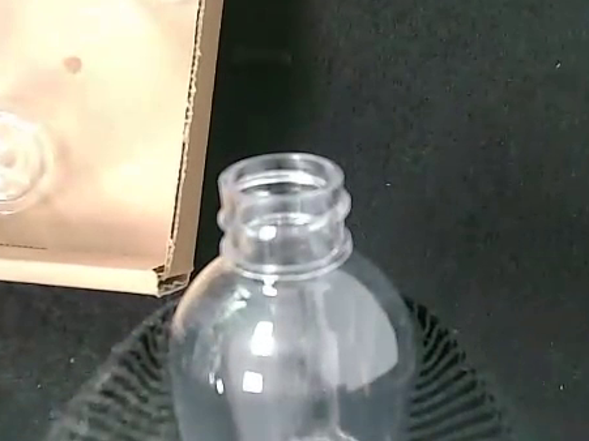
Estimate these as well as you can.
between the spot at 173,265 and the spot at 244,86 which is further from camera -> The spot at 244,86.
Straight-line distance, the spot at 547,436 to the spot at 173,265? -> approx 15.0 cm
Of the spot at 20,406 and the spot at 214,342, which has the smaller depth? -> Should be the spot at 214,342.
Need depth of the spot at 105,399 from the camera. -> It's about 9.8 cm away.
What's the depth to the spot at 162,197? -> Approximately 21.4 cm.
